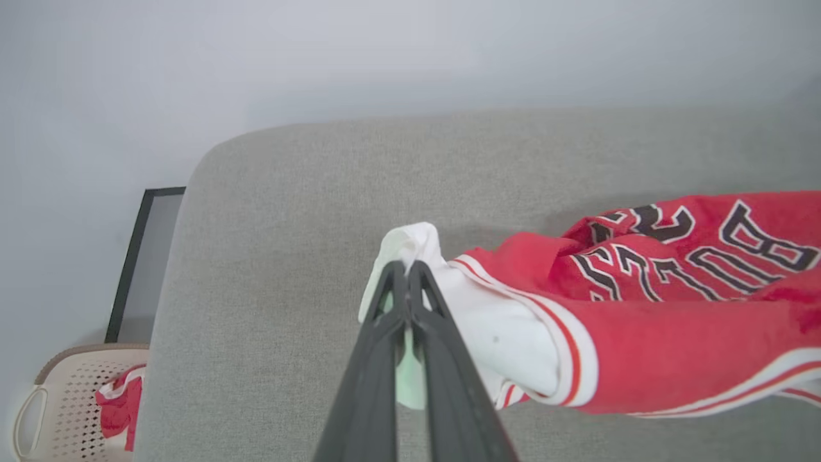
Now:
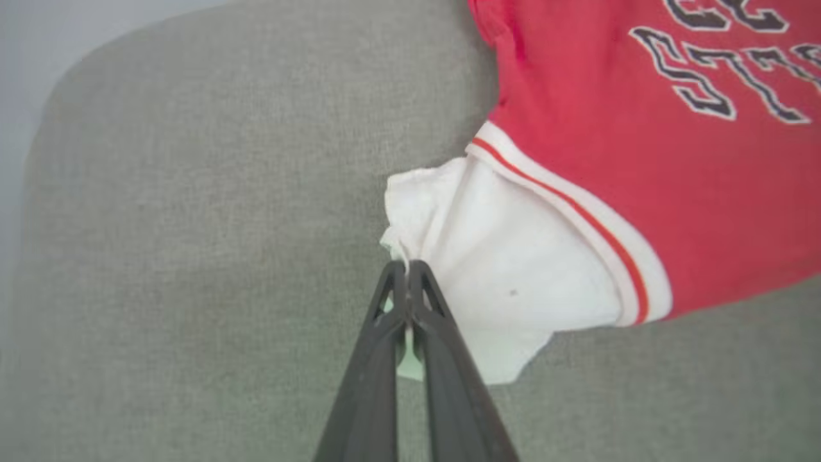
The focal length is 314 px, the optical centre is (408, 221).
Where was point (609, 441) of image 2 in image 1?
[540, 412]
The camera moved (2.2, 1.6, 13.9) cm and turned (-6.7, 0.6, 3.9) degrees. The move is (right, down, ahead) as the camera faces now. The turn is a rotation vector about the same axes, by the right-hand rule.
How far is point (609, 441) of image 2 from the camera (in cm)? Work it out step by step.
Same point in image 1: (540, 412)
Lens distortion: too large to triangulate
Estimated depth: about 15.3 cm
